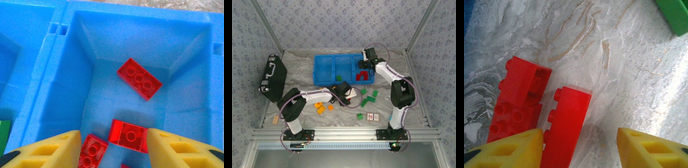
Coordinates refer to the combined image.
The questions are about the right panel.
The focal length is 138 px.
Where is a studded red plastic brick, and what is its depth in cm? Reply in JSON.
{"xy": [569, 119], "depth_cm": 9.8}
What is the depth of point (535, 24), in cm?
12.3
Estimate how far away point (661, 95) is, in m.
0.109
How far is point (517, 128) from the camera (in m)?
0.106
